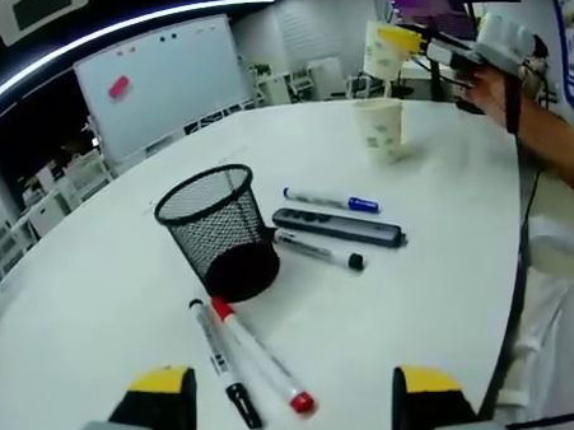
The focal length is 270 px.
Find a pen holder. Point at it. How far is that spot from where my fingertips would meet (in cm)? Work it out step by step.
Where the fingertips would meet: pixel (289, 345), depth ≈ 12.4 cm
Pen holder: pixel (211, 216), depth ≈ 18.5 cm
Forward = object depth - fingertip depth = 18.5 - 12.4 = 6.1 cm
Right of the fingertips ≈ -5.6 cm
Down from the fingertips ≈ -6.8 cm
Total distance = sqrt(forward^2 + right^2 + down^2) = sqrt(6.1^2 + (-5.6)^2 + (-6.8)^2) = 10.7 cm
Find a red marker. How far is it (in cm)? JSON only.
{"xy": [279, 377], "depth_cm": 15.9}
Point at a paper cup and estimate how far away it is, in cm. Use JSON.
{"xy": [378, 116], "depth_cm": 32.5}
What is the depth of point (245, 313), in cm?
22.7
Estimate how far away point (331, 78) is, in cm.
411.7
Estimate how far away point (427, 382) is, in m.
0.087
